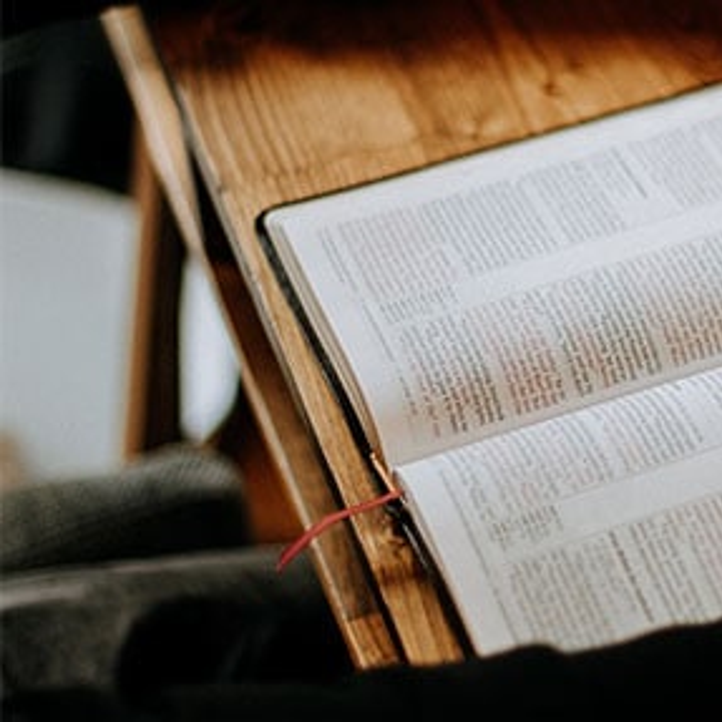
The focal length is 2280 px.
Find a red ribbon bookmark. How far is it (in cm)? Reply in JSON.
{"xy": [333, 522], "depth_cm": 72.9}
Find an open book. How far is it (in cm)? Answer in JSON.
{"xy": [655, 358], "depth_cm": 75.0}
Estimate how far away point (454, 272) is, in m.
0.77
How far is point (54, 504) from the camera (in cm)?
96.8
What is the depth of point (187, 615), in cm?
88.7
